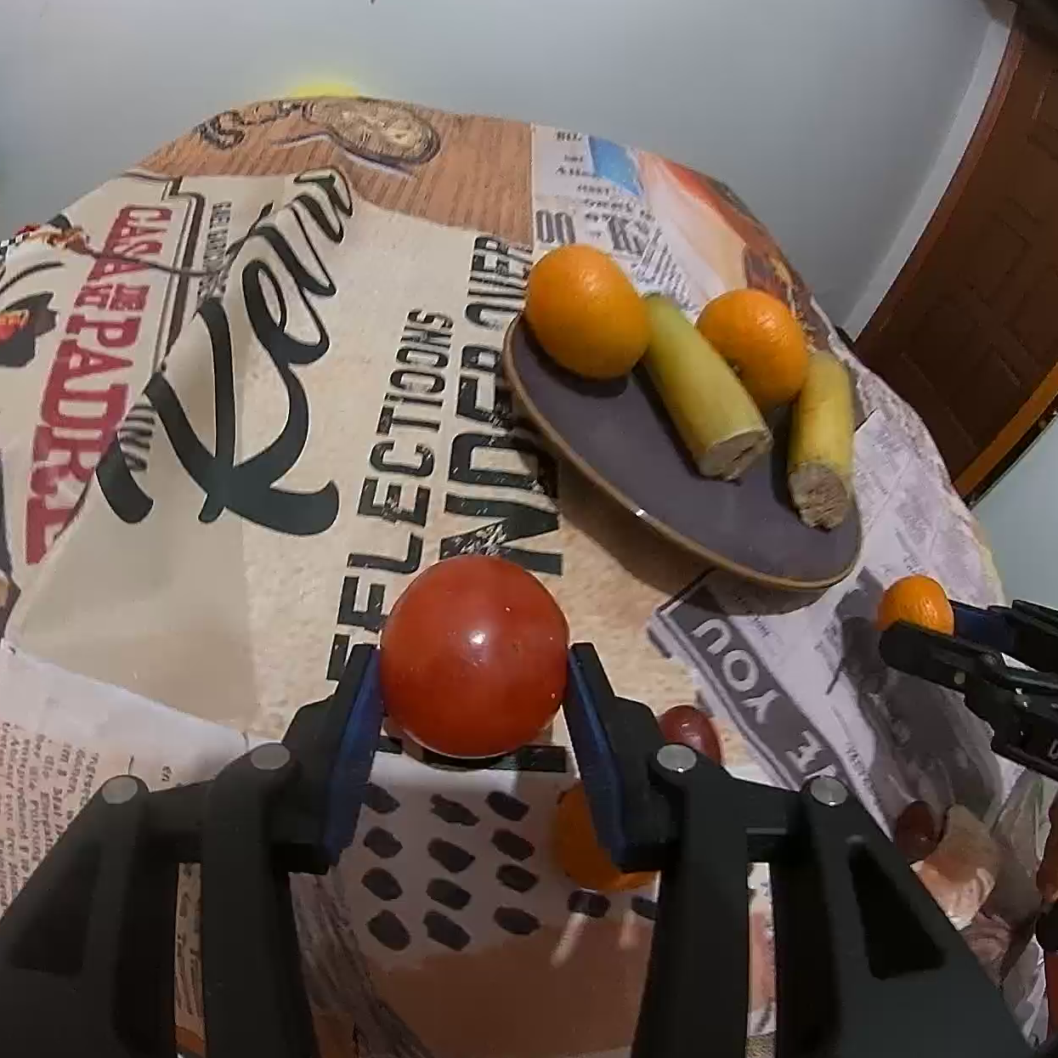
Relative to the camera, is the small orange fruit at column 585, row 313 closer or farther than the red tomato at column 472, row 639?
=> Farther.
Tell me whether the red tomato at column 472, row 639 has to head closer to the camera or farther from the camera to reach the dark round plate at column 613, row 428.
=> Farther.
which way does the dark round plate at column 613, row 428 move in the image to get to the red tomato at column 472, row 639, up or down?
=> Down.
